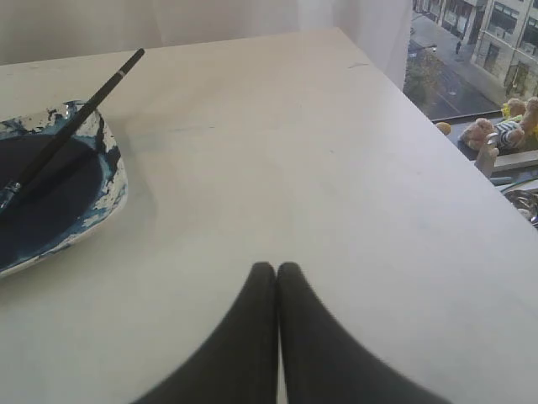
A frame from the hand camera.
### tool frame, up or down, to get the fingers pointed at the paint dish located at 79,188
down

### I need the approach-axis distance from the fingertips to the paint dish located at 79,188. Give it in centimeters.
25.1

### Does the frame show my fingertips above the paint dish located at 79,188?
no

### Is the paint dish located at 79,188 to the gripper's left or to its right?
left

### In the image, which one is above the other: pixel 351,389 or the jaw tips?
the jaw tips

